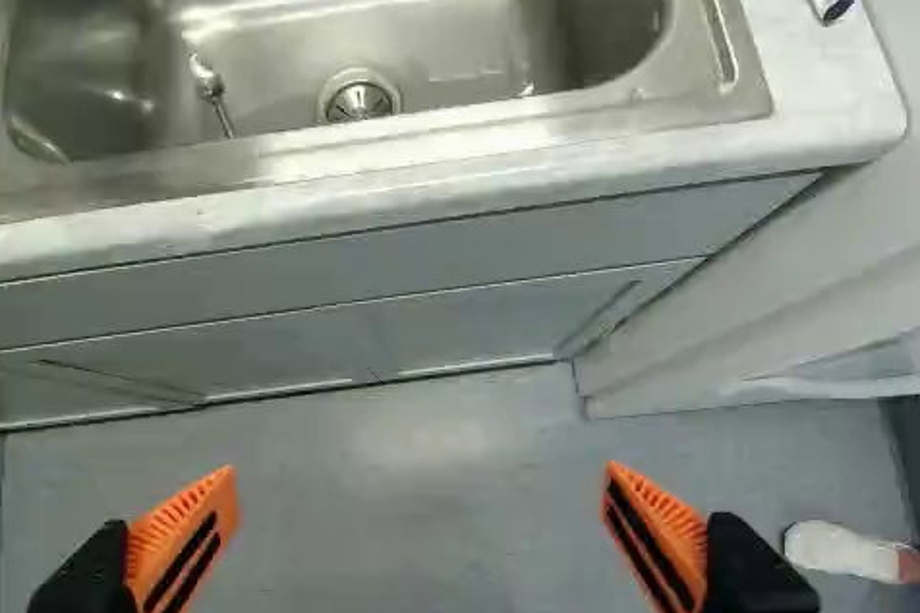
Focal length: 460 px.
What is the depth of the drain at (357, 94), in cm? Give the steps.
Physical size ≈ 9.7 cm
Opposite edges: (319, 99), (394, 91)
Apparent size = √((394 - 319)² + (99 - 91)²) = 75 px
Distance = focal length · physical size / apparent size = 460 · 9.7 / 75 = 59.5 cm
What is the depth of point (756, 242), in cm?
46.7
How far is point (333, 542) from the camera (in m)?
1.152
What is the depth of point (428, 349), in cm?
82.2
